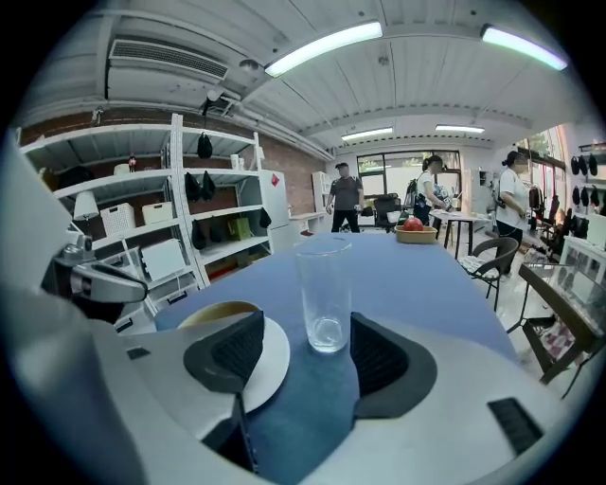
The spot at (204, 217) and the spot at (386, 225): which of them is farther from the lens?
the spot at (386, 225)
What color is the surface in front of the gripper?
Blue
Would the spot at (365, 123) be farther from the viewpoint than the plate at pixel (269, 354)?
yep
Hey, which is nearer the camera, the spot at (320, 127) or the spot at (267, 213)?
the spot at (267, 213)
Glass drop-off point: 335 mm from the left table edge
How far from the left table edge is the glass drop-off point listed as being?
The glass drop-off point is listed as 335 mm from the left table edge.
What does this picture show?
A wide-angle view from a gripper reaching toward a clear glass on a table, with shelves along the left and a few people in the room behind.
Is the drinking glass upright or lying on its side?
Upright
